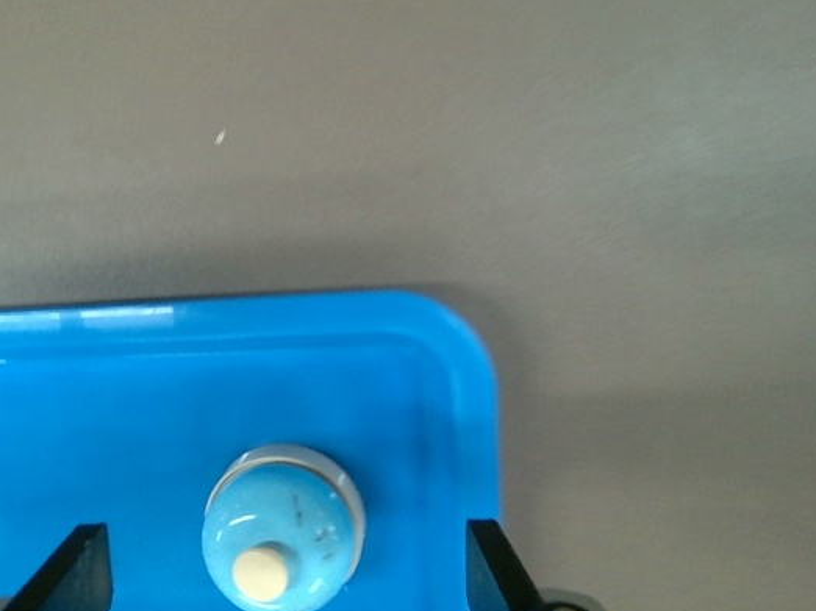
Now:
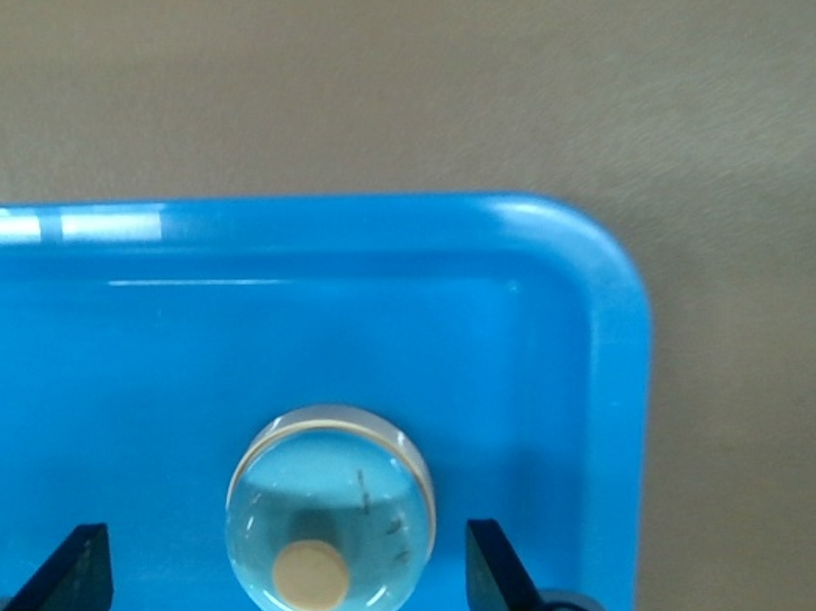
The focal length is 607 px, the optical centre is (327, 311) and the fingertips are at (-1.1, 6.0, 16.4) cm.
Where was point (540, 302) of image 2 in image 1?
[423, 364]
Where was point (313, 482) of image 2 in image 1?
[263, 504]
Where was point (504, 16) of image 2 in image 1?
[390, 153]
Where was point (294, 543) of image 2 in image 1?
[249, 549]
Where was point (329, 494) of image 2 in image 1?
[273, 513]
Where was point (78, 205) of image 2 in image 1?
[87, 304]
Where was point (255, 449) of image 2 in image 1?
[224, 479]
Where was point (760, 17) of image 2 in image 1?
[573, 148]
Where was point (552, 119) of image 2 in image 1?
[428, 229]
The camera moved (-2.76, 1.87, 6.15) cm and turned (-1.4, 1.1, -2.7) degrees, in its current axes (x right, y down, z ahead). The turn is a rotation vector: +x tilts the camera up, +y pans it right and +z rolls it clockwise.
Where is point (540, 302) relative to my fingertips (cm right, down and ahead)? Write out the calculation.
In image 1: (423, 364)
Lens distortion: small
Without the rotation = (423, 364) rotated by (1.4, -1.1, 2.7) degrees = (409, 353)
Shift in x = 409 - 540 = -131 px
Pixels from centre = 409 - 327 = 82 px
Depth = (focal length × move right - pixels from centre × move ahead) / shift = (607 × (-2.76) - 82 × 6.15) / (-131) = (-1675.32 - 504.3) / (-131) = -2179.62 / (-131) = 16.6 cm
Right of the camera = (x - centre x) × depth / focal length = (540 - 327) × 16.6 / 607 = 5.8 cm
Down from the camera = (y - centre y) × depth / focal length = (302 - 311) × 16.6 / 607 = -0.2 cm
Offset = (right, down, depth) - fingertips = (5.8, -0.2, 16.6) - (-1.1, 6.0, 16.4) = (6.9, -6.2, 0.2) cm
Would closing now pinch that exact spot? no
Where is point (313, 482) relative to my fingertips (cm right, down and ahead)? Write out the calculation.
In image 1: (263, 504)
Lens distortion: small
Without the rotation = (263, 504) rotated by (1.4, -1.1, 2.7) degrees = (243, 485)
Shift in x = 243 - 313 = -70 px
Pixels from centre = 243 - 327 = -84 px
Depth = (focal length × move right - pixels from centre × move ahead) / shift = (607 × (-2.76) - (-84) × 6.15) / (-70) = (-1675.32 - (-516.6)) / (-70) = -1158.72 / (-70) = 16.6 cm
Right of the camera = (x - centre x) × depth / focal length = (313 - 327) × 16.6 / 607 = -0.4 cm
Down from the camera = (y - centre y) × depth / focal length = (482 - 311) × 16.6 / 607 = 4.7 cm
Offset = (right, down, depth) - fingertips = (-0.4, 4.7, 16.6) - (-1.1, 6.0, 16.4) = (0.7, -1.3, 0.2) cm
Would closing now pinch that exact spot? maybe
